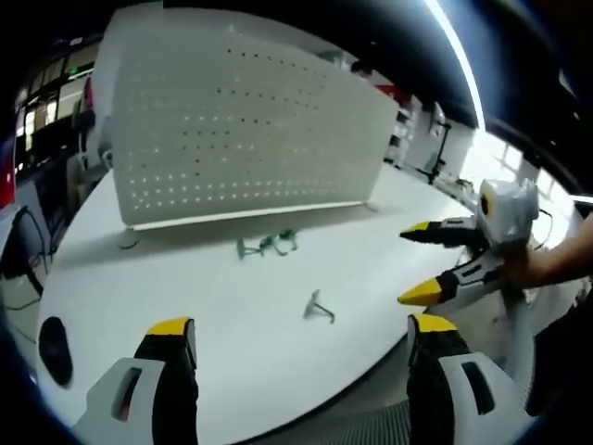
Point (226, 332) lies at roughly 0.20 m from the camera.
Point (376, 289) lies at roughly 0.32 m from the camera.
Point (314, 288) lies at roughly 0.30 m from the camera.
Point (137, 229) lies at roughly 0.30 m from the camera.
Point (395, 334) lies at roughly 0.24 m from the camera.
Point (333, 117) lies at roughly 0.40 m from the camera.
